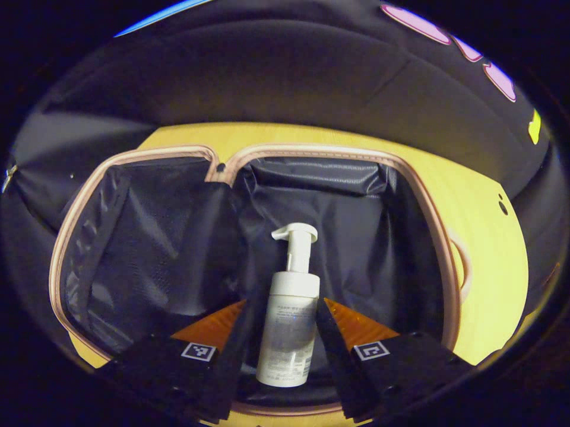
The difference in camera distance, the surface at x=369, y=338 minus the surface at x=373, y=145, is -27.3cm.
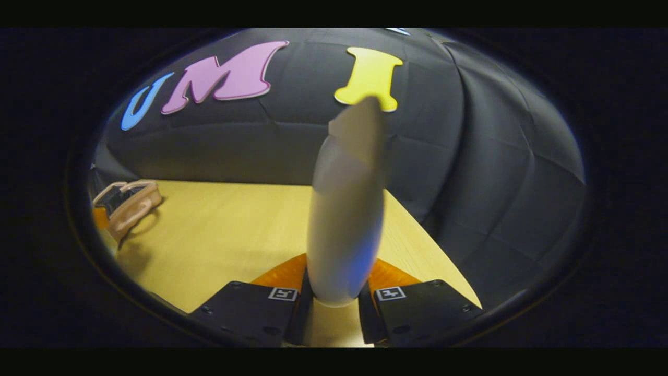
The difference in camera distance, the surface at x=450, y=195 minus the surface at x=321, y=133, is 14.6cm.
